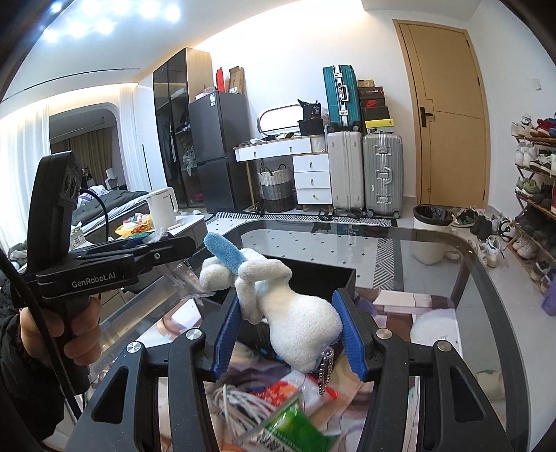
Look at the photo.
distance from camera to the surface at <183, 126> (centimeters)? No need to be exact. Spell it out.
two hundred twenty-four centimetres
Now find how far the surface at <323, 188> is from the surface at <421, 297>. Answer in centimeters. No need to be exact. Spell it out.
one hundred seventy-four centimetres
How far away does the surface at <438, 133> sit from the point where this was shot (centimeters)? No need to be exact. Spell it out.
one hundred fifty-eight centimetres
does the camera sit more than 20 centimetres from the surface at <421, 297>
Return a boolean.
true
The surface at <373, 210> closer than the surface at <162, 114>? Return a boolean.
true
What is the Euclidean distance between the surface at <373, 210> and the surface at <197, 119> (centimeters)? No need to be exact. Spell it out.
two hundred seventeen centimetres
What's the distance from my viewpoint to the surface at <197, 119> (centimeters)? No need to be exact. Spell it out.
two hundred four centimetres
How much distance separates the camera from the surface at <323, 188> (centimeters)? No need to be exact. Spell it out.
one hundred ninety-three centimetres
